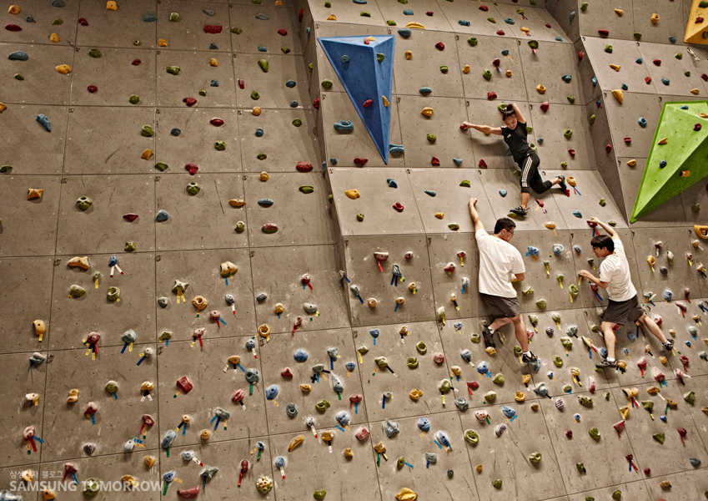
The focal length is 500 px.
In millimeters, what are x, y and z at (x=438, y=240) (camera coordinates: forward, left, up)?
(5137, -867, 107)

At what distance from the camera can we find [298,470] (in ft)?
13.7

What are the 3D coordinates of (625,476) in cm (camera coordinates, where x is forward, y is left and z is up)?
(477, -260, -216)

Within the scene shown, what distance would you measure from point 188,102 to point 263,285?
84.5 inches

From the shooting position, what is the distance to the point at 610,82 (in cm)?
624

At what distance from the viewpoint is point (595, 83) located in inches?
245

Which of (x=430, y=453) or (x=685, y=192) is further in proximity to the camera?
(x=685, y=192)

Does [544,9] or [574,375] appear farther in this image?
[544,9]

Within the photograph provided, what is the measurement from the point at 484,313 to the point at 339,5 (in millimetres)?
3993

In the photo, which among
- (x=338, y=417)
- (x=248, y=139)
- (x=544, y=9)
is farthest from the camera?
(x=544, y=9)

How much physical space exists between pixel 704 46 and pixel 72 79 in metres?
7.99

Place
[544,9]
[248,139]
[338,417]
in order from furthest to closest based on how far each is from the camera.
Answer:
[544,9], [248,139], [338,417]

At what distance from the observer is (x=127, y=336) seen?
4266 mm

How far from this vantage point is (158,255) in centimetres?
462

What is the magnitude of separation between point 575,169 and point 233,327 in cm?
448

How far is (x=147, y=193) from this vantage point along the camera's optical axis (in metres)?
4.81

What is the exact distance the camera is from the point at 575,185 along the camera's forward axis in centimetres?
598

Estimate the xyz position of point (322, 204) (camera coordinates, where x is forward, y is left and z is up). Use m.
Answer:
(5.25, 0.33, 0.48)

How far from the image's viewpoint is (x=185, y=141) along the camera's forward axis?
512cm

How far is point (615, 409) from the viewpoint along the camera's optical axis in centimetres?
500

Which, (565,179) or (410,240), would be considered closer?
(410,240)

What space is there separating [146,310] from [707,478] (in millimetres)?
5664

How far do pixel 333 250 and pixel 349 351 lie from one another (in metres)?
1.06
